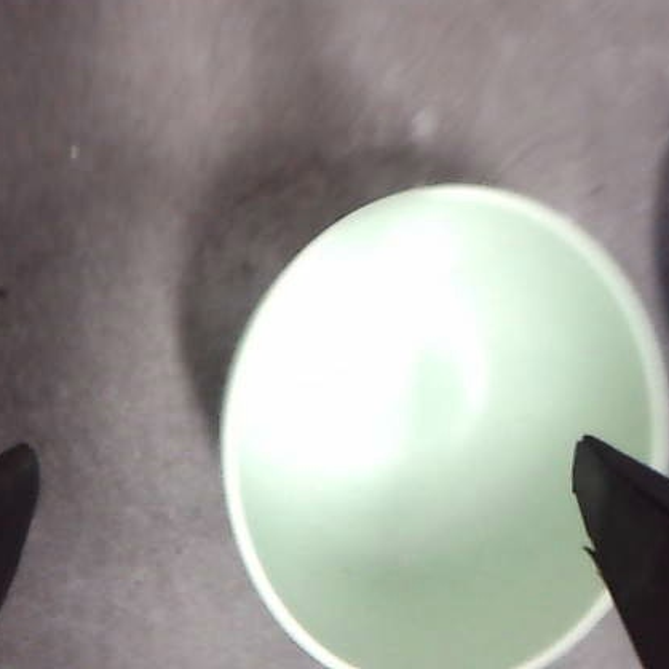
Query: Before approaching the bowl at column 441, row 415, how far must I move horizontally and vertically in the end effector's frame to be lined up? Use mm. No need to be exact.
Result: right: 45 mm, down: 59 mm
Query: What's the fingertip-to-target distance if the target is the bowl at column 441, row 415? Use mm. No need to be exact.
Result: about 137 mm
